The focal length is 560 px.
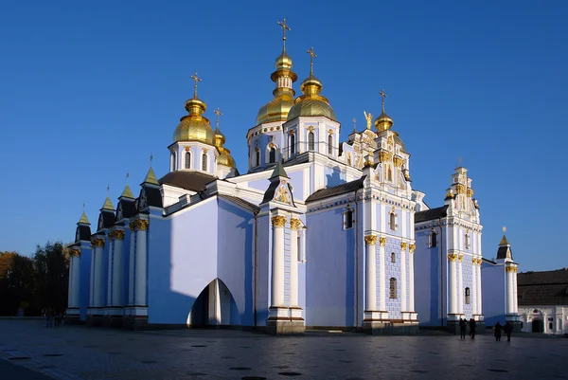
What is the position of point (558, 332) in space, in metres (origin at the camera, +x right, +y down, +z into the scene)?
(25.64, 13.28, 52.16)

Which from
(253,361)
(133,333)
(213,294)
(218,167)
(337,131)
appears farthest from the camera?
(218,167)

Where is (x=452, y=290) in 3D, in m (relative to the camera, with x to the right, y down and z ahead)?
(10.76, 6.39, 35.50)

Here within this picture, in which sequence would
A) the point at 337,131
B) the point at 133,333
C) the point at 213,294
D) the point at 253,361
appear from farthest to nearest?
the point at 337,131, the point at 213,294, the point at 133,333, the point at 253,361

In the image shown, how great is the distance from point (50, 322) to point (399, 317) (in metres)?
21.1

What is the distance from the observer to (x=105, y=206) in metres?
38.1

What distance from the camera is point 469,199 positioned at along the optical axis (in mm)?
38656

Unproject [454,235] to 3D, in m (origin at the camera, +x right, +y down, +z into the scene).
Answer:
(11.10, 2.95, 36.22)

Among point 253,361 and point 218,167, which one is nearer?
point 253,361

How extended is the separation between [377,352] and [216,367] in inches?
239

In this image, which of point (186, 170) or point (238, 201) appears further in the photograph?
point (186, 170)

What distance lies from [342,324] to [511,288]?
17.3m

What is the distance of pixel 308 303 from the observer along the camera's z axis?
105 ft

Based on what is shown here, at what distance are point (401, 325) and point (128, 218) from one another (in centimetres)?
1632

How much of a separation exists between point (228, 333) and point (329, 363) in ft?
44.7

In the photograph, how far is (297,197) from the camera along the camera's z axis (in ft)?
111

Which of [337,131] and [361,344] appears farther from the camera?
[337,131]

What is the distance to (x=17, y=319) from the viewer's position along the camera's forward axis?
49.5 m

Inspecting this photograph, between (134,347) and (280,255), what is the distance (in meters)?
10.7

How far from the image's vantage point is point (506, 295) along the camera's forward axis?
40.8 meters

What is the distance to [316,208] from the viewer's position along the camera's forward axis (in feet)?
108

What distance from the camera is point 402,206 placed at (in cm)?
3228

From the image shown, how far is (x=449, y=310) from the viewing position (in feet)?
116
